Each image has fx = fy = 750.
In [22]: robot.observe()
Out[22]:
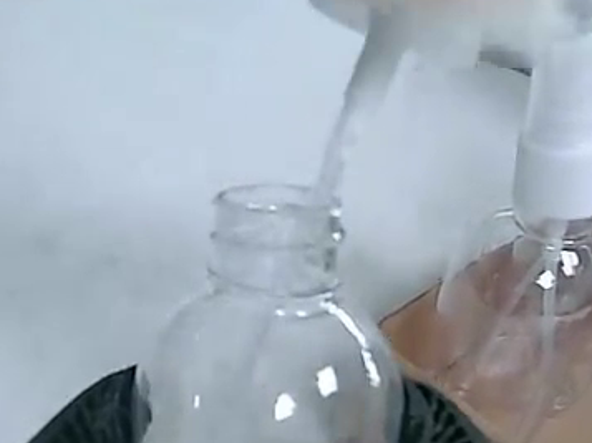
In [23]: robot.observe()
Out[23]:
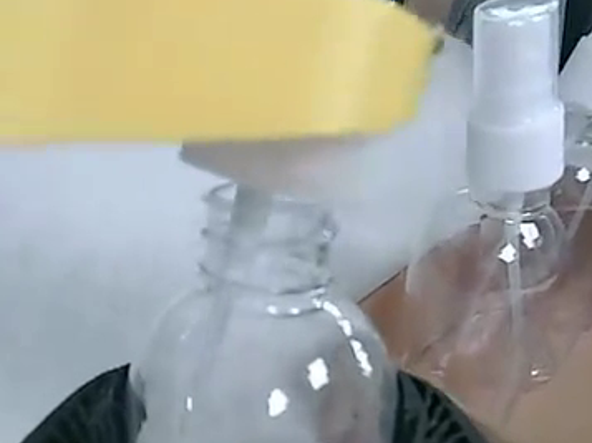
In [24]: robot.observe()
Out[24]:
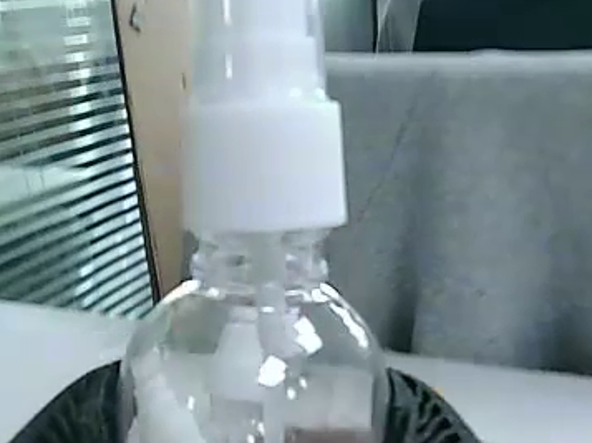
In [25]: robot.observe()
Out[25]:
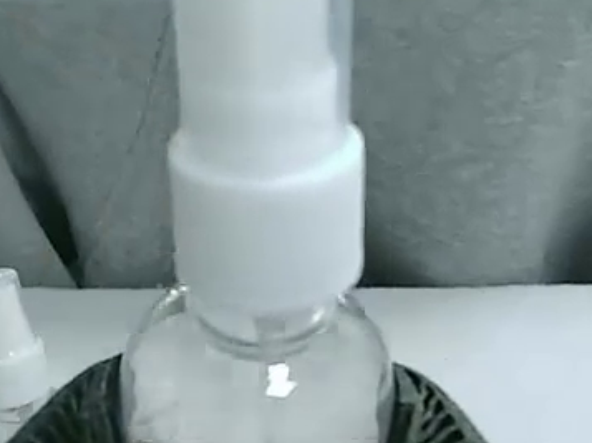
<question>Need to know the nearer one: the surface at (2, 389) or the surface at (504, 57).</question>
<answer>surface at (2, 389)</answer>
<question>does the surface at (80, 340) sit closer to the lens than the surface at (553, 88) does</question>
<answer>no</answer>
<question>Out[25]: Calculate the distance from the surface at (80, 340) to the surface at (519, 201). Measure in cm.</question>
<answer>25.7</answer>
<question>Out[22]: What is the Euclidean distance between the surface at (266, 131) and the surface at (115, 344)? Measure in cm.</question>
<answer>17.3</answer>
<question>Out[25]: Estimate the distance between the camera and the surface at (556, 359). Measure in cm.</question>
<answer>36.5</answer>
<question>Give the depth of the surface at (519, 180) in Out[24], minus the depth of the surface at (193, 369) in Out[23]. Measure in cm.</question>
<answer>31.7</answer>
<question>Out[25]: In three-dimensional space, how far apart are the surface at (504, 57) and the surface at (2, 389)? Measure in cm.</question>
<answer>25.1</answer>
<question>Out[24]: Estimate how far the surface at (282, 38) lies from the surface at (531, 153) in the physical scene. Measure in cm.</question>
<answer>35.6</answer>
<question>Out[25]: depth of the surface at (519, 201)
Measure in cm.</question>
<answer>38.2</answer>
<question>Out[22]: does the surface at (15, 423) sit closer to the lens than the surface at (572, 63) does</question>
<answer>no</answer>
